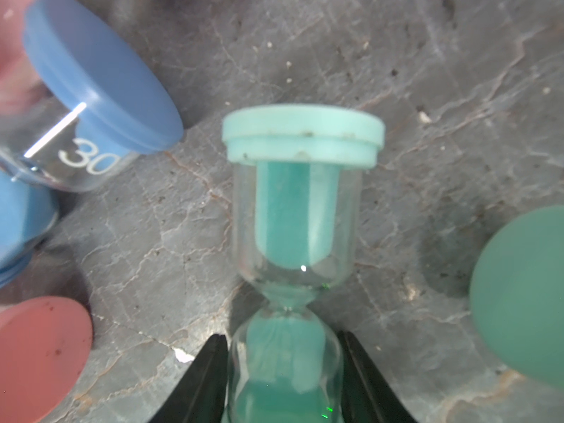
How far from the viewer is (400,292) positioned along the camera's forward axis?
9.1cm

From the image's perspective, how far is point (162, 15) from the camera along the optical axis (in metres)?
0.090

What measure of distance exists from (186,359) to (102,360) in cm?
4.4

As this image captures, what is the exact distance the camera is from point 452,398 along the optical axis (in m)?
0.094

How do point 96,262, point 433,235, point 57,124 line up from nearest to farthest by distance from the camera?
point 57,124
point 433,235
point 96,262

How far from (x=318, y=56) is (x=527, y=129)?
0.074 m

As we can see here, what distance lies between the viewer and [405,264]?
90mm

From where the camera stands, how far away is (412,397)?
9.6 centimetres

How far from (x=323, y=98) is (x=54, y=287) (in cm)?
14.6

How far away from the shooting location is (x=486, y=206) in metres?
0.084

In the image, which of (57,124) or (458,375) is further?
(458,375)

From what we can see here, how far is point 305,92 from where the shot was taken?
0.286ft

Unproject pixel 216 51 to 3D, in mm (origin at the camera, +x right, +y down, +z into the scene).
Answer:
(-25, -57, 89)

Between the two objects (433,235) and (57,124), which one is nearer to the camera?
(57,124)

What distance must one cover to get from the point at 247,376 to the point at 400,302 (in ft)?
0.201

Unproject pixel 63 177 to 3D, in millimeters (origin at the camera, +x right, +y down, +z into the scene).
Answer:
(-69, -10, 75)

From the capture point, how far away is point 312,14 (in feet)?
0.274

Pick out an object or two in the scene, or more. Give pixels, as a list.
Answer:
- teal hourglass (297, 213)
